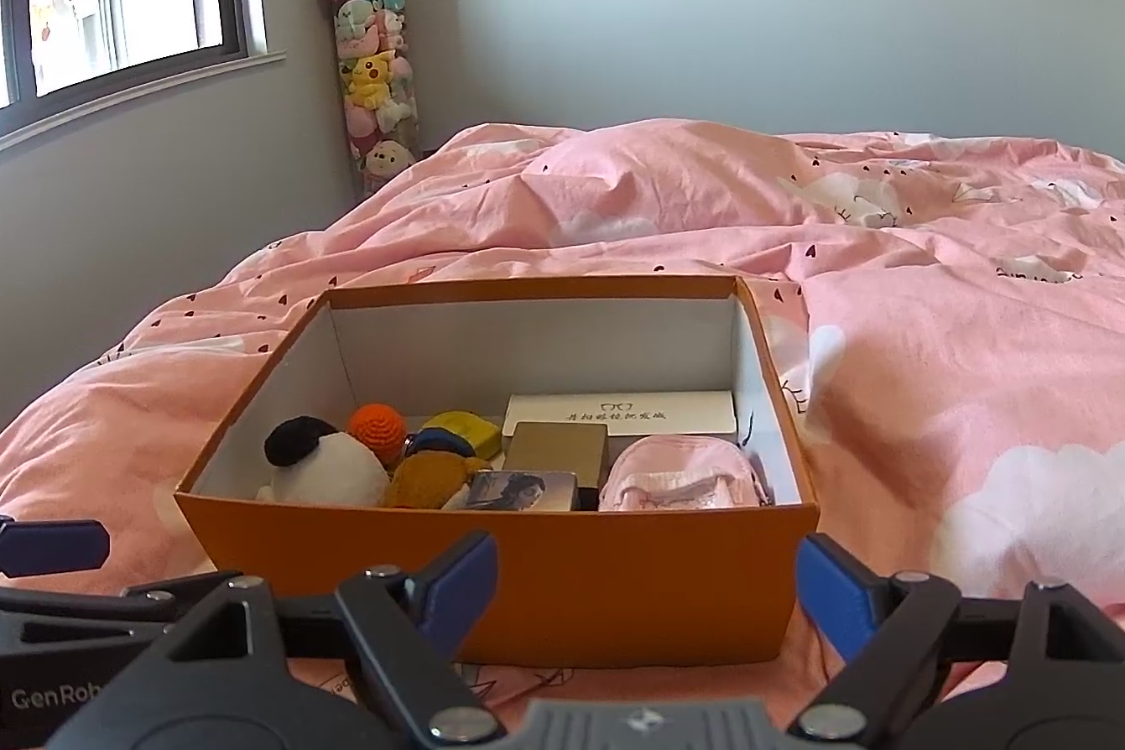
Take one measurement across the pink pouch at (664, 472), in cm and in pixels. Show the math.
True size: about 7.7 cm
Endpoints: (610, 473), (754, 471)
Apparent size = sqrt((754 - 610)^2 + (473 - 471)^2) = 144 px
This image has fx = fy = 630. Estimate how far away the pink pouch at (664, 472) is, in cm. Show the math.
Depth = focal length * true size / apparent size = 630 * 7.7 / 144 = 33.7 cm
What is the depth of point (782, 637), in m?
0.287
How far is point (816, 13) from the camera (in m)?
1.596
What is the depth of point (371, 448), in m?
0.354
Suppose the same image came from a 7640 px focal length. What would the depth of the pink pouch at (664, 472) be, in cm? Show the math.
Depth = focal length * true size / apparent size = 7640 * 7.7 / 144 = 408.5 cm
